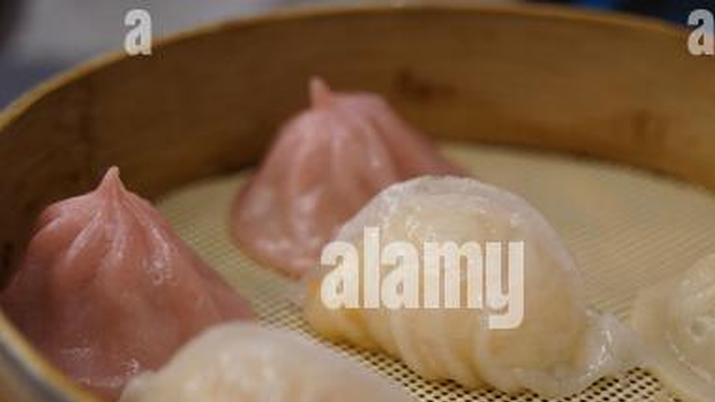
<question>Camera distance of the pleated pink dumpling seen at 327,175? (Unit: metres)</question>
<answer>Looks like 0.397 m.</answer>
